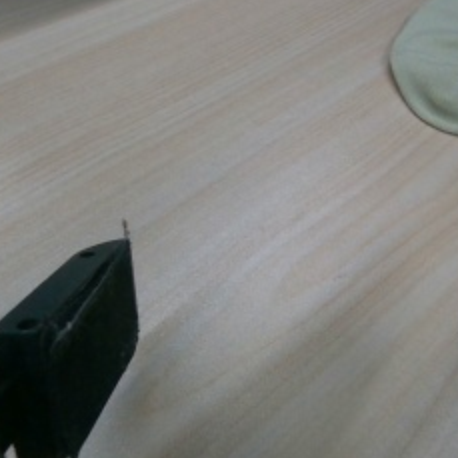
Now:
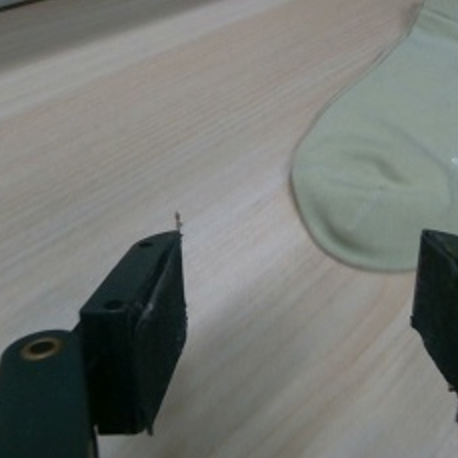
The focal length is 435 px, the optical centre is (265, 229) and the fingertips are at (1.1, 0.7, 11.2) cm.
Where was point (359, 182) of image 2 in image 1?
[454, 62]
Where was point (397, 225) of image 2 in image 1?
out of view
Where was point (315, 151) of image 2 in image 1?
[410, 41]
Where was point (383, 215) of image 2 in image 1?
out of view
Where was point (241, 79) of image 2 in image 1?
out of view
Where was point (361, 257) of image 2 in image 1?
out of view
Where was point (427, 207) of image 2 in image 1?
out of view
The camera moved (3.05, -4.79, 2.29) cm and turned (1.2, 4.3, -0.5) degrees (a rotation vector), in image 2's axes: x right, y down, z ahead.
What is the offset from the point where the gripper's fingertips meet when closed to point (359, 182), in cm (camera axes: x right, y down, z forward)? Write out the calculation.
Same point in image 1: (454, 62)
Lens distortion: small
With the camera's turn undone = (454, 62) rotated by (-1.2, -4.3, 0.5) degrees = (416, 78)
Parallax in y = 78 - 182 = -104 px
Pixels from centre = 78 - 229 = -151 px
Depth = (focal length · move down - pixels from centre · move ahead) / parallax = (435 · (-4.79) - (-151) · 2.29) / (-104) = (-2083.65 - (-345.79)) / (-104) = -1737.86 / (-104) = 16.7 cm
Right of the camera = (x - centre x) · depth / focal length = (359 - 265) · 16.7 / 435 = 3.6 cm
Down from the camera = (y - centre y) · depth / focal length = (182 - 229) · 16.7 / 435 = -1.8 cm
From the fingertips = (right, down, depth) - fingertips = (3.6, -1.8, 16.7) - (1.1, 0.7, 11.2) = (2.5, -2.5, 5.5) cm
Between the fingers? no
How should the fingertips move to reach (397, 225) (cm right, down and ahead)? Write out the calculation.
Same point in image 1: out of view, so can't triangulate
Depth by eye ≈ 16.3 cm
Right of the camera = (x - centre x) · depth / focal length = (397 - 265) · 16.3 / 435 = 4.9 cm
Down from the camera = (y - centre y) · depth / focal length = (225 - 229) · 16.3 / 435 = -0.1 cm
From the fingertips = (right, down, depth) - fingertips = (4.9, -0.1, 16.3) - (1.1, 0.7, 11.2) = (3.8, -0.8, 5.1) cm
Between the fingers? no
